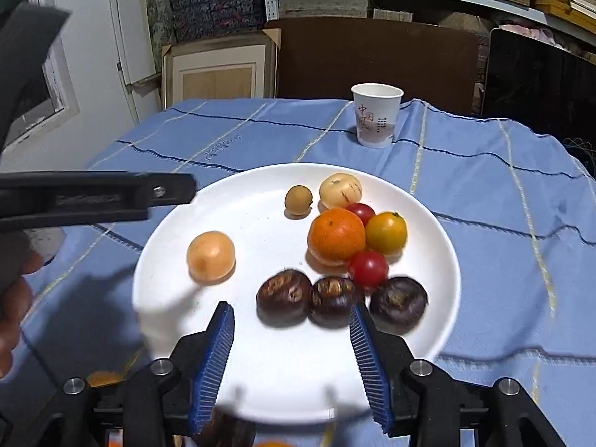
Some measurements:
**Question:** Would it be incorrect to say the paper cup @ 376,101 sits farther from the lens than the pale round fruit @ 211,252?
**Answer:** No

**Question:** If the pale round fruit @ 211,252 were put where the paper cup @ 376,101 is and the paper cup @ 376,101 where the pale round fruit @ 211,252 is, would the paper cup @ 376,101 be moving toward the camera?
**Answer:** Yes

**Question:** To push the paper cup @ 376,101 away from the pale round fruit @ 211,252, which side of the paper cup @ 376,101 does my hand go on, right or left, from the camera's view?
**Answer:** Left

